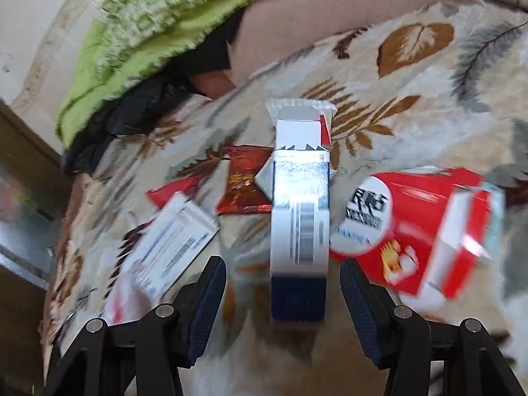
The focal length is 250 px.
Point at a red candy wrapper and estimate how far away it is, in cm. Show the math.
Pixel: (242, 197)
Edge pixels: (244, 214), (246, 145)
Span in pixels = √((246 - 244)² + (214 - 145)²) = 69 px
Physical span ≈ 6.3 cm
Distance = focal length × physical span / span in pixels = 250 × 6.3 / 69 = 22.8 cm
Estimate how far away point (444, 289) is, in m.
0.11
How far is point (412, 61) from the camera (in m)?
0.24
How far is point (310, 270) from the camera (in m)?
0.14
